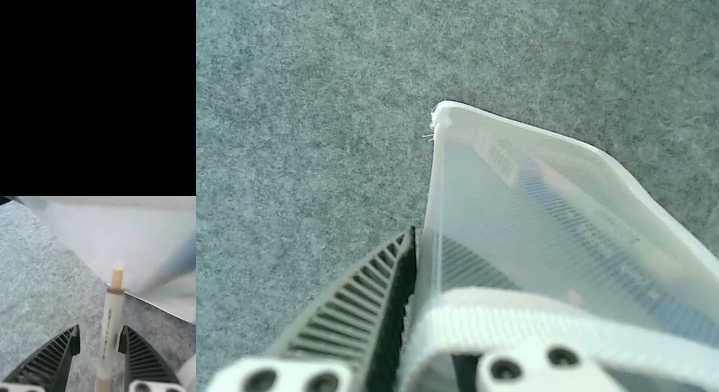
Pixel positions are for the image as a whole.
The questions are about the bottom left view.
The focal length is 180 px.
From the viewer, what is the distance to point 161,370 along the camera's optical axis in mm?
86

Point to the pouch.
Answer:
[123,241]

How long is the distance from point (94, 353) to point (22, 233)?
0.259m

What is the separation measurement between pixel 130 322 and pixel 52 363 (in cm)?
13.7

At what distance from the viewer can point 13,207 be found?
1.318 feet

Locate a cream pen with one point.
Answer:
(112, 306)

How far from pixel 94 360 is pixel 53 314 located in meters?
0.076

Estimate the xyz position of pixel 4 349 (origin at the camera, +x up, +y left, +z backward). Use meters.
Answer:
(-0.062, 0.104, -0.205)

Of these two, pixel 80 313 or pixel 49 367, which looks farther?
pixel 80 313

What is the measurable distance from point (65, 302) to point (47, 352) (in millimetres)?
139

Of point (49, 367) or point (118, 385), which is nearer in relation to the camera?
point (49, 367)

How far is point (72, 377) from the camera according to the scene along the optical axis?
7.27 inches

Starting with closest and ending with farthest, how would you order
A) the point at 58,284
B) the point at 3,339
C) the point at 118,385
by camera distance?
the point at 118,385 → the point at 3,339 → the point at 58,284

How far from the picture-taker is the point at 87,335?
0.683ft

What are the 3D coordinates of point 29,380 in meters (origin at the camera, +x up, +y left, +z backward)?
(-0.037, 0.029, -0.078)

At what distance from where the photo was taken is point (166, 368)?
87 mm

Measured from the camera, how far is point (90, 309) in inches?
8.90

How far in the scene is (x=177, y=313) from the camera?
0.208 m

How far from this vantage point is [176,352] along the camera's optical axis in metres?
0.190
